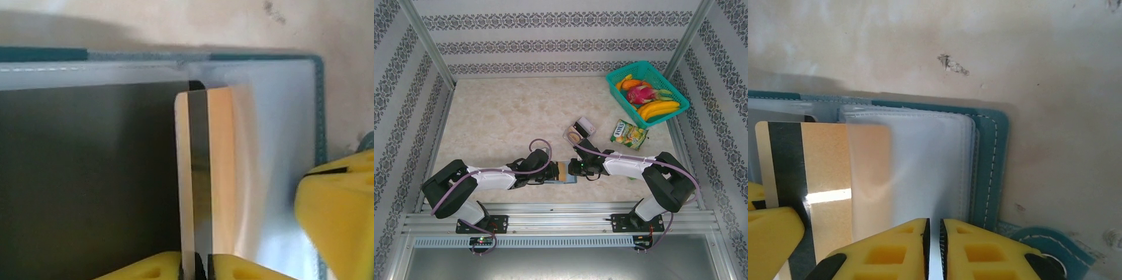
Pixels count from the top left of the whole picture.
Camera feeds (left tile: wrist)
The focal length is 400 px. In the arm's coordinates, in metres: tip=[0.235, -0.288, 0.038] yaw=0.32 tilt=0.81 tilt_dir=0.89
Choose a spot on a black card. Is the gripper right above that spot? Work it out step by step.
Black card: pixel (71, 185)
Going straight down, the gripper lands at: (198, 272)
Offset right in the image ≈ -0.023 m
Offset up in the image ≈ 0.021 m
Image right, in the arm's axes = (cos(yaw), sin(yaw)) = (cos(0.32), sin(0.32)) = (0.949, 0.315)
Image up, in the arm's axes = (-sin(yaw), cos(yaw)) = (-0.315, 0.949)
Move = offset right * image right + offset up * image up = -0.023 * (0.949, 0.315) + 0.021 * (-0.315, 0.949) = (-0.028, 0.013) m
New position = tip + move = (0.235, -0.288) + (-0.028, 0.013) = (0.207, -0.275) m
Distance to move = sqrt((-0.028)^2 + 0.013^2) = 0.031 m
Lined up (within 0.02 m)? 0.031 >= 0.02, so no
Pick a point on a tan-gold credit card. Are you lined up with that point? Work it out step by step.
Tan-gold credit card: pixel (222, 155)
Going straight down, the gripper lands at: (198, 272)
Offset right in the image ≈ 0.022 m
Offset up in the image ≈ 0.024 m
Image right, in the arm's axes = (cos(yaw), sin(yaw)) = (cos(0.32), sin(0.32)) = (0.949, 0.315)
Image up, in the arm's axes = (-sin(yaw), cos(yaw)) = (-0.315, 0.949)
Move = offset right * image right + offset up * image up = 0.022 * (0.949, 0.315) + 0.024 * (-0.315, 0.949) = (0.013, 0.030) m
New position = tip + move = (0.235, -0.288) + (0.013, 0.030) = (0.248, -0.258) m
Distance to move = sqrt(0.013^2 + 0.030^2) = 0.033 m
Lined up (within 0.02 m)? 0.033 >= 0.02, so no
